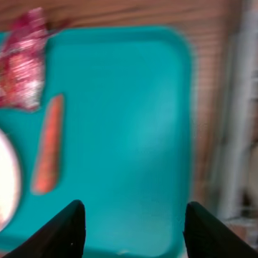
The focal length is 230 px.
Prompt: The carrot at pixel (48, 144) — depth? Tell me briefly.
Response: Around 0.30 m.

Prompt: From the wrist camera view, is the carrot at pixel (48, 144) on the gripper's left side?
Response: Yes

